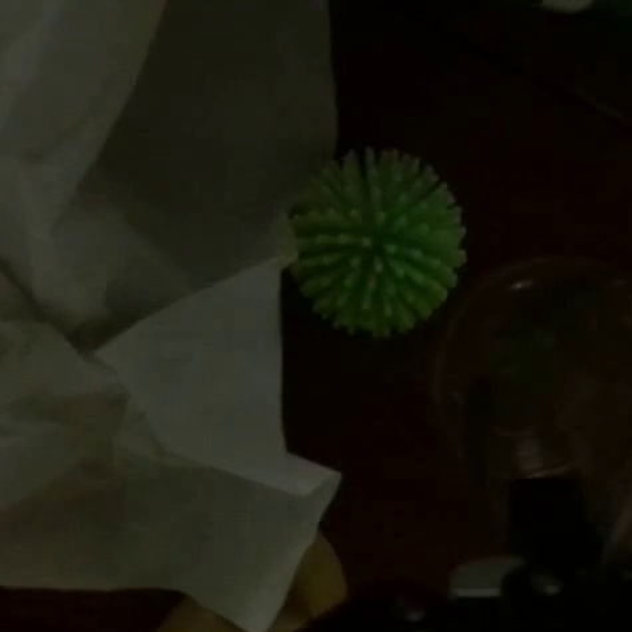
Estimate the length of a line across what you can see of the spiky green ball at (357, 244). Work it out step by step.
True size ≈ 3.5 cm
Opposite edges: (294, 244), (463, 244)
Size in the image = 463 − 294 = 169 px
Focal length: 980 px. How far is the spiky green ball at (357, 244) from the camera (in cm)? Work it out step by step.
Distance = focal length × true size / size in the image = 980 × 3.5 / 169 = 20.3 cm
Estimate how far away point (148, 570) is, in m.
0.236
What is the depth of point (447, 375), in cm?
24.3
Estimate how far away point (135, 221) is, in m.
0.197
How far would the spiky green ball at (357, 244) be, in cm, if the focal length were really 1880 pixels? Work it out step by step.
Distance = focal length × true size / size in the image = 1880 × 3.5 / 169 = 38.9 cm
